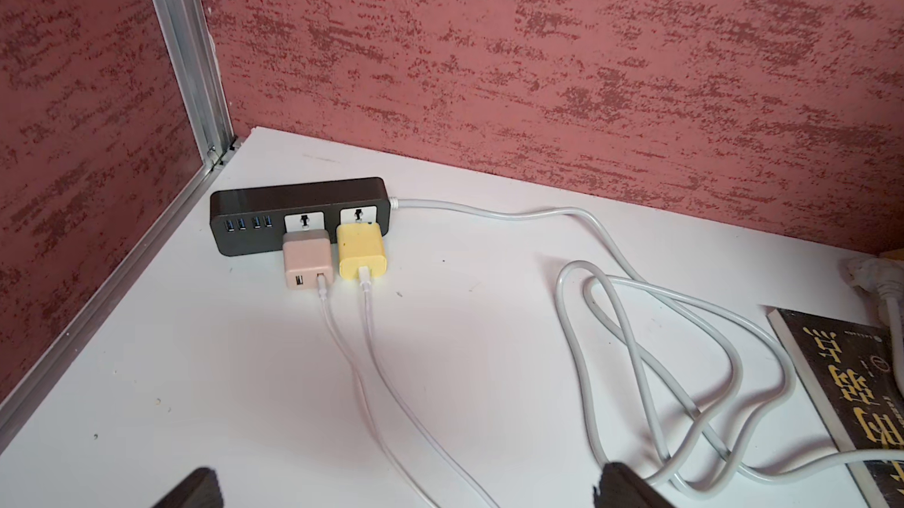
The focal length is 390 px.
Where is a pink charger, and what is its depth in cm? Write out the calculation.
Location: (308, 261)
Opposite edges: (304, 225), (311, 289)
Apparent span = sqrt((311 - 304)^2 + (289 - 225)^2) = 64 px
Real span ≈ 5.6 cm
Distance = focal length * real span / apparent span = 390 * 5.6 / 64 = 34.1 cm
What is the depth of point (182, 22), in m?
0.405
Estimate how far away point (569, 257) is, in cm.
41.2
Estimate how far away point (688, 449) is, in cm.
27.7
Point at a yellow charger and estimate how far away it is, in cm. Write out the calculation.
Location: (362, 251)
Opposite edges: (338, 252), (384, 245)
Apparent span = sqrt((384 - 338)^2 + (252 - 245)^2) = 47 px
Real span ≈ 4.1 cm
Distance = focal length * real span / apparent span = 390 * 4.1 / 47 = 34.0 cm
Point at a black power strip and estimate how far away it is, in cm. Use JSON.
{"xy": [299, 200], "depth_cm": 35.0}
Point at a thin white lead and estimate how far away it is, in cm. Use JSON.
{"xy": [367, 315], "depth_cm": 33.8}
